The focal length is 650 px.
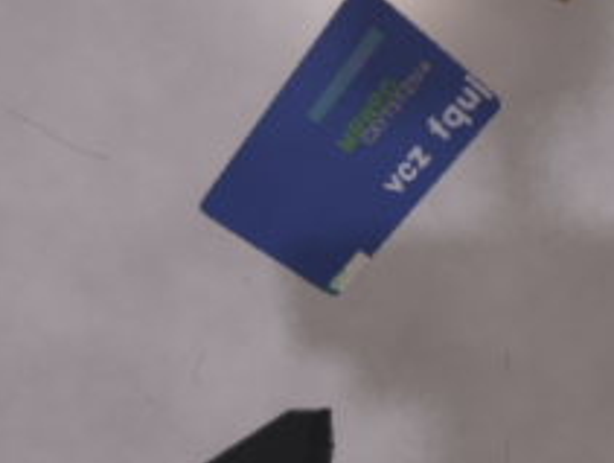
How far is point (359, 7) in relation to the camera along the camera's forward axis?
0.183 metres

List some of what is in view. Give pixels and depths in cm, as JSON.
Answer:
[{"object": "card", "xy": [350, 144], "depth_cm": 20.0}]

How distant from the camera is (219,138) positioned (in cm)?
20.5

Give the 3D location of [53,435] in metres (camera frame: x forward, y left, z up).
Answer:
(0.262, 0.093, -0.079)

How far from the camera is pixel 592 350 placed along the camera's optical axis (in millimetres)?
221

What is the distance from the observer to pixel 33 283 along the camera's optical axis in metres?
0.234

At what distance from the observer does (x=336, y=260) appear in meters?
0.217

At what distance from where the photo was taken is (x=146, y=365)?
244 mm

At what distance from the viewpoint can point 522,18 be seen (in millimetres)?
179

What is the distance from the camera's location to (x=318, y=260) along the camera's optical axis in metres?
0.217
